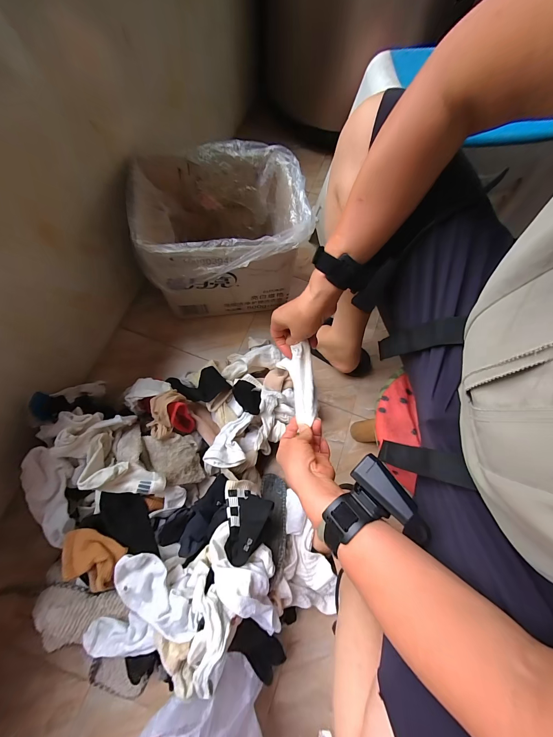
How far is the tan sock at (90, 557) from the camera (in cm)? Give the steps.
Endpoints: (62, 547), (114, 570)
Actual size ≈ 8.4 cm
Size in pixels = √((114 - 62)² + (570 - 547)²) = 57 px
Focal length ≈ 280 px
Distance = focal length · actual size / size in pixels = 280 · 8.4 / 57 = 41.3 cm
